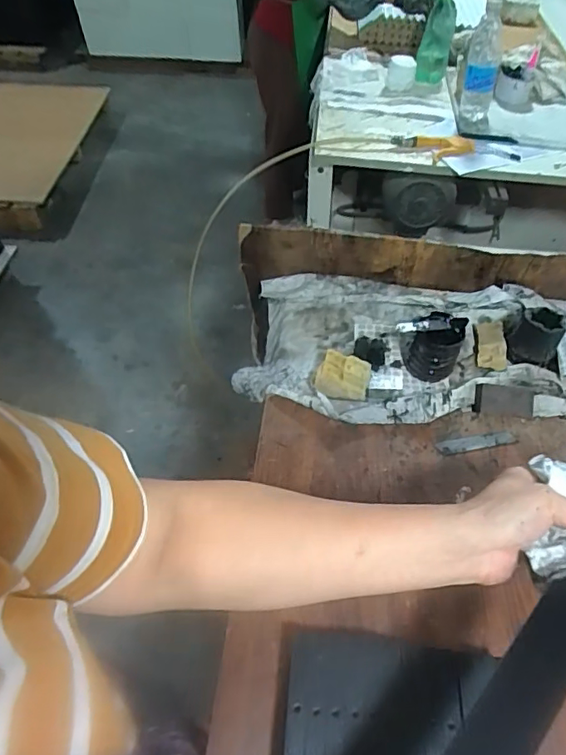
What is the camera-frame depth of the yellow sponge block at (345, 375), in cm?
68.8
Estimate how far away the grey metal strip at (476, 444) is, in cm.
64.7
